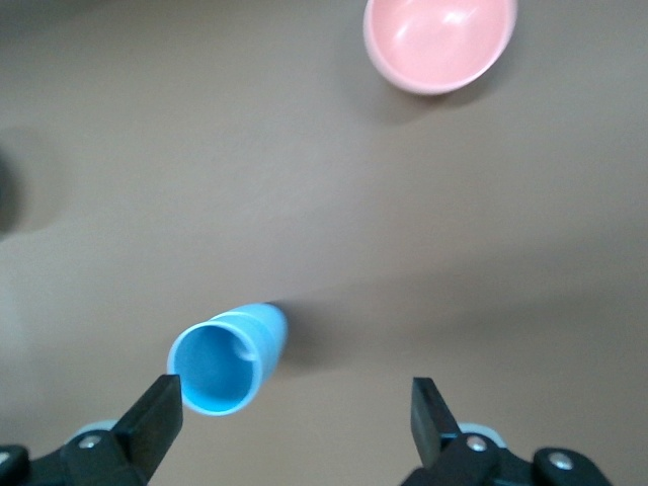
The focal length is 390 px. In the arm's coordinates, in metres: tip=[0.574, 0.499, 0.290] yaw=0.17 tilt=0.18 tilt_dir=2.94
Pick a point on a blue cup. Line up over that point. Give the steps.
Blue cup: at (224, 356)
Spot straight below the gripper: (357, 282)
Offset right in the image ≈ -0.133 m
Offset up in the image ≈ -0.068 m
Image right, in the arm's axes = (cos(yaw), sin(yaw)) = (cos(0.17), sin(0.17)) = (0.986, 0.169)
Image up, in the arm's axes = (-sin(yaw), cos(yaw)) = (-0.169, 0.986)
Move = offset right × image right + offset up × image up = -0.133 × (0.986, 0.169) + (-0.068) × (-0.169, 0.986) = (-0.120, -0.090) m
Goal = tip + move = (0.574, 0.499) + (-0.120, -0.090) = (0.454, 0.409) m
Distance to move = √((-0.120)² + (-0.090)²) = 0.150 m
Lined up to begin with (within 0.02 m)? 0.150 ≥ 0.02, so no
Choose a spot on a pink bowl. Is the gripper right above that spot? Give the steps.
Pink bowl: at (430, 46)
Spot straight below the gripper: (357, 282)
Offset right in the image ≈ 0.081 m
Offset up in the image ≈ 0.255 m
Image right, in the arm's axes = (cos(yaw), sin(yaw)) = (cos(0.17), sin(0.17)) = (0.986, 0.169)
Image up, in the arm's axes = (-sin(yaw), cos(yaw)) = (-0.169, 0.986)
Move = offset right × image right + offset up × image up = 0.081 × (0.986, 0.169) + 0.255 × (-0.169, 0.986) = (0.037, 0.265) m
Goal = tip + move = (0.574, 0.499) + (0.037, 0.265) = (0.611, 0.764) m
Distance to move = √(0.037² + 0.265²) = 0.268 m
Lined up (within 0.02 m)? 0.268 ≥ 0.02, so no
